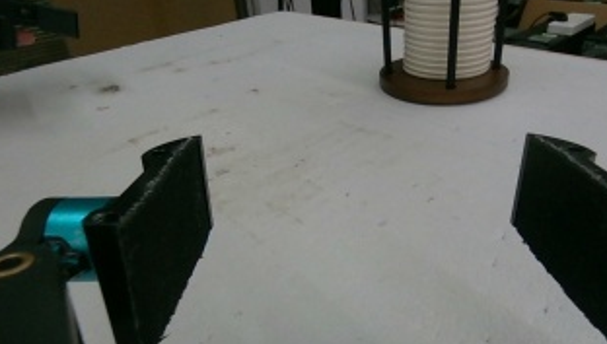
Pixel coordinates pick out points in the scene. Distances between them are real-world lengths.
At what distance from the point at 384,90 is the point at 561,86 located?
14.2 centimetres

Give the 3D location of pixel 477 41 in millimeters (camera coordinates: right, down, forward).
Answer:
(134, -100, 318)

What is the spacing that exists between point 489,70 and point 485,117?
0.221ft

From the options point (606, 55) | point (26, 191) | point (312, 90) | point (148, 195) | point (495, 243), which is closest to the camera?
point (148, 195)

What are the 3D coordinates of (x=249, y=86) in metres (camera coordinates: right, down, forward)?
(-0.049, -0.080, 0.402)

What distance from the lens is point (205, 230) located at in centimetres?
11.2

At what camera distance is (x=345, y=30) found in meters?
0.561

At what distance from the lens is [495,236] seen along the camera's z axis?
7.44 inches

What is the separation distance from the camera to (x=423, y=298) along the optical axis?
164 millimetres

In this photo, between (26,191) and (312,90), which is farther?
(312,90)

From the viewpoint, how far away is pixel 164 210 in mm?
87

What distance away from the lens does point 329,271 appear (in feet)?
0.601

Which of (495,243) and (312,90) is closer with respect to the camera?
(495,243)

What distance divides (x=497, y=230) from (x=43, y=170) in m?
0.289

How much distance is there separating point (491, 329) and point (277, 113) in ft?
0.772

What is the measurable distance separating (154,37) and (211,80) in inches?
64.22

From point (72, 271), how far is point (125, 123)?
0.302 metres

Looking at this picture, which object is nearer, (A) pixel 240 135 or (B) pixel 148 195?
(B) pixel 148 195

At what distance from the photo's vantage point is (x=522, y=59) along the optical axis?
1.286 ft

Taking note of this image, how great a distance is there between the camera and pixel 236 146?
29.7 centimetres

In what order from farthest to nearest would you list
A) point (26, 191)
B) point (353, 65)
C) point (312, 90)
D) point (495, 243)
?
point (353, 65), point (312, 90), point (26, 191), point (495, 243)

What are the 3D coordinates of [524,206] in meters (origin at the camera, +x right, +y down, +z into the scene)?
(0.059, 0.009, 0.109)

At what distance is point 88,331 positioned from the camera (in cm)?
17.0
